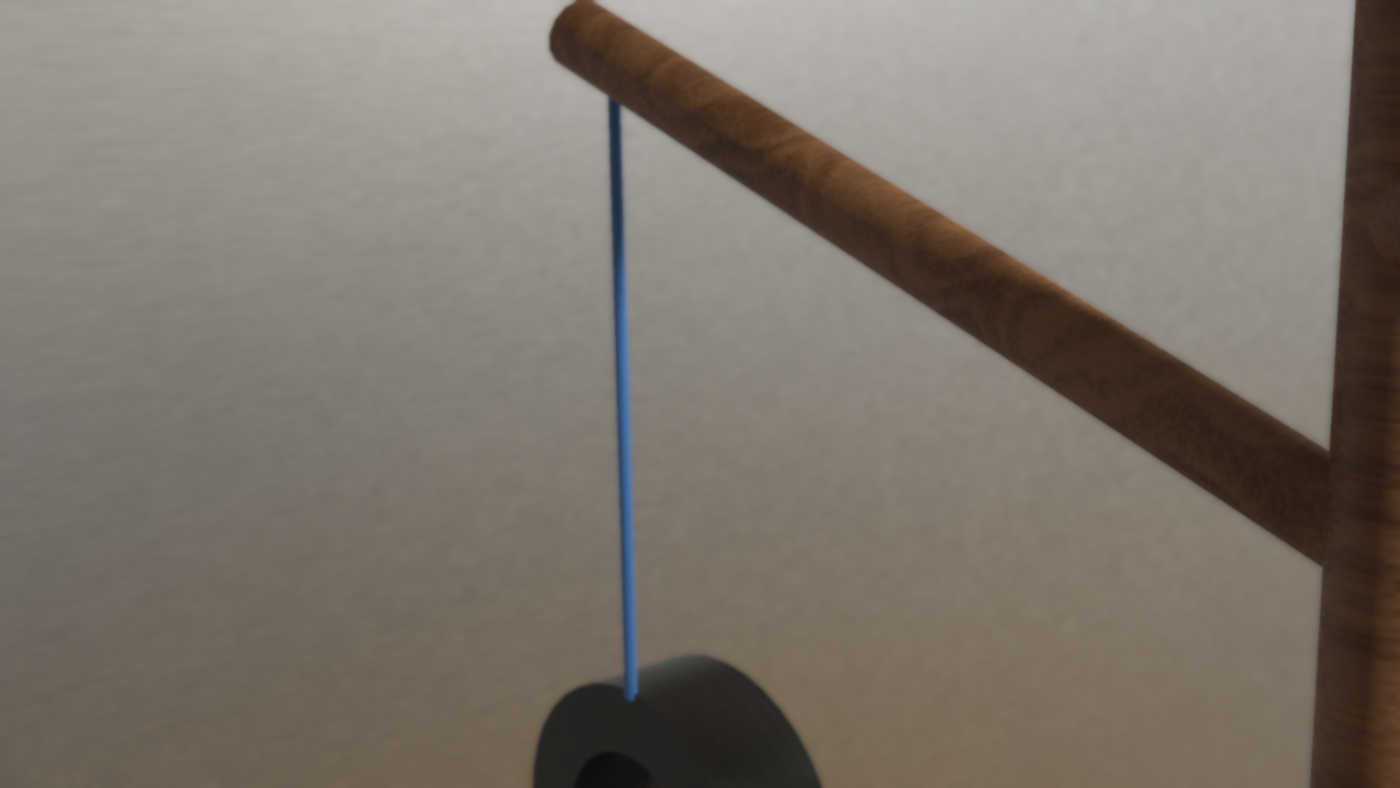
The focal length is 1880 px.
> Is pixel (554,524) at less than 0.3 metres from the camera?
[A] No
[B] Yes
[A]
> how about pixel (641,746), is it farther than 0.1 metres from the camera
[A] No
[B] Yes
[B]
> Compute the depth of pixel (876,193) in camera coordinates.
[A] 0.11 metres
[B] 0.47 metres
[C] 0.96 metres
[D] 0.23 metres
[D]
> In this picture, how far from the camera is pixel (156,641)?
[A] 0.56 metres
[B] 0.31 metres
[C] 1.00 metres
[A]
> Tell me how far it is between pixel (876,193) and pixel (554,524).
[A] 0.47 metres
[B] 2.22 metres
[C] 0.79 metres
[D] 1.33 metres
[A]
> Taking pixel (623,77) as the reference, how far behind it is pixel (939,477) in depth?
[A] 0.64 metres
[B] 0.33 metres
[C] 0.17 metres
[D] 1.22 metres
[A]
